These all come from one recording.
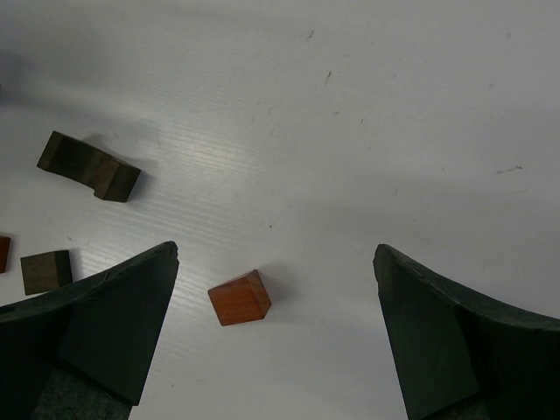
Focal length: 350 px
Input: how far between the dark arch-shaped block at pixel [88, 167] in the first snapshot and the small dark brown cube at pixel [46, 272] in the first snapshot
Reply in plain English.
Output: The real-world distance between the dark arch-shaped block at pixel [88, 167] in the first snapshot and the small dark brown cube at pixel [46, 272] in the first snapshot is approximately 86 mm.
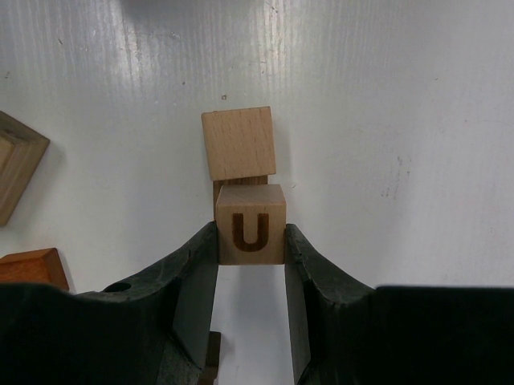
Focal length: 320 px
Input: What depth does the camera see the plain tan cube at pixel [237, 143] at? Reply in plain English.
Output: The camera is separated from the plain tan cube at pixel [237, 143] by 135 mm.
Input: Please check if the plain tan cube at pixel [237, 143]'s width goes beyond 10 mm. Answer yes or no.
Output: Yes
